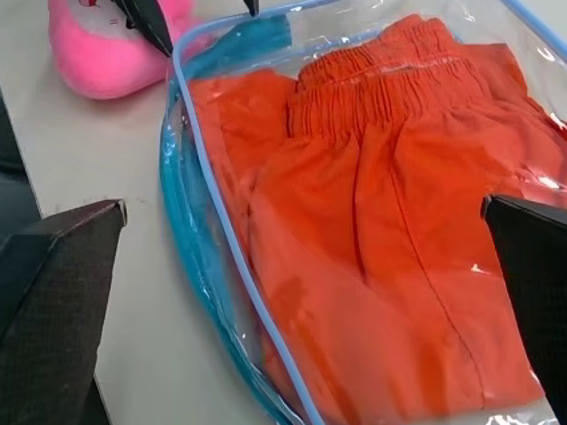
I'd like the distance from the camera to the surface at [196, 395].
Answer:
It's 22.0 centimetres away.
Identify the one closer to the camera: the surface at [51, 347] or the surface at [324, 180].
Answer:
Looks like the surface at [51, 347].
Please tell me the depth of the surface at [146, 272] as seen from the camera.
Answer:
Depth: 25.7 centimetres.
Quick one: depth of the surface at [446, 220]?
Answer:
It's roughly 22.8 centimetres from the lens.
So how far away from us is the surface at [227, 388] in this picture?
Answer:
I'd say 22.0 centimetres.
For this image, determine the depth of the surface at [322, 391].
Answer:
Roughly 19.9 centimetres.
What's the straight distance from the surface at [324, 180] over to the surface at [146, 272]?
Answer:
9.7 centimetres
